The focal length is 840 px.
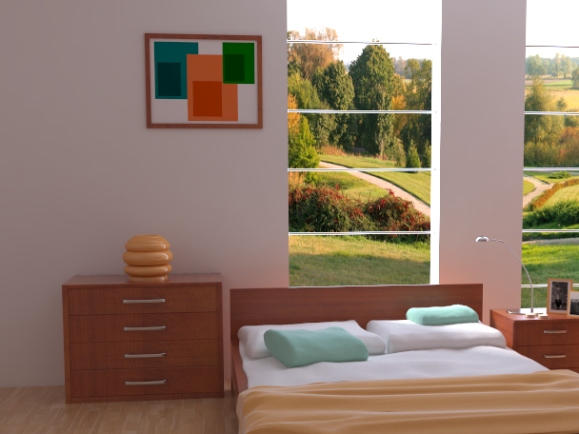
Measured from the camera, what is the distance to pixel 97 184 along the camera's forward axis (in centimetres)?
475

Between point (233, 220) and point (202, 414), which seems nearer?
point (202, 414)

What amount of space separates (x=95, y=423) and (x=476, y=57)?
2.92 meters

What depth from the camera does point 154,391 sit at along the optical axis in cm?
442

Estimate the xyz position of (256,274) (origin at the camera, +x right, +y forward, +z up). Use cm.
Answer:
(-19, 486, -33)

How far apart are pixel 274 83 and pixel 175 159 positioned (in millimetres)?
704

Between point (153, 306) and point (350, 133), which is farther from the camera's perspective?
point (350, 133)

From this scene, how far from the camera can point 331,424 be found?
2809 millimetres

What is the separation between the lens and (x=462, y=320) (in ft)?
14.3

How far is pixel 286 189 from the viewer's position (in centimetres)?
485

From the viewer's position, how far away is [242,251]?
191 inches

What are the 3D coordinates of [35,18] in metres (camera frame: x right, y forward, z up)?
(-1.37, 4.68, 1.07)

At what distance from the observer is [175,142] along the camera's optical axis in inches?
188

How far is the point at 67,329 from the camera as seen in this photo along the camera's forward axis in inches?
172

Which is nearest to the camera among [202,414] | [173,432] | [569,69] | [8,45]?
[173,432]

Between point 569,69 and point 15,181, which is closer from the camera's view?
point 15,181

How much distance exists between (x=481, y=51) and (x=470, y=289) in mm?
1391

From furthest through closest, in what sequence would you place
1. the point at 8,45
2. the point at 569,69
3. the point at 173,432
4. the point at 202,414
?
the point at 569,69
the point at 8,45
the point at 202,414
the point at 173,432

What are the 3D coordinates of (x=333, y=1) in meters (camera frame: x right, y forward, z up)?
(0.36, 6.92, 1.74)

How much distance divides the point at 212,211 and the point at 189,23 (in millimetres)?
1050

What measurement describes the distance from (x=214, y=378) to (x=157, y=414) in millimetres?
411

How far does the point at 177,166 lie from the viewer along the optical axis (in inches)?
188

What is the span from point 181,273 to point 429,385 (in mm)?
1942
